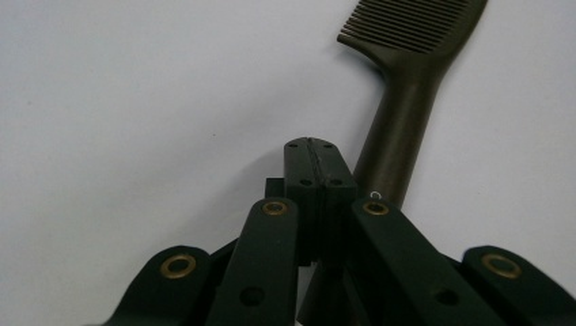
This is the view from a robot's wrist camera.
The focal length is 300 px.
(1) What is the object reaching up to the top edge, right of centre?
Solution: It is a dark brown comb with a handle.
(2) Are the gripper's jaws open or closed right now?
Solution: The gripper is closed.
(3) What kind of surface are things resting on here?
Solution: A plain, pale whitish surface
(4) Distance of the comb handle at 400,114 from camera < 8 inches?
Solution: yes
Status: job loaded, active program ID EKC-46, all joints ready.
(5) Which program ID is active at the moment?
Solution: EKC-46
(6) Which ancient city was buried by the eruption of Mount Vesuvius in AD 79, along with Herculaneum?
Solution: Pompeii
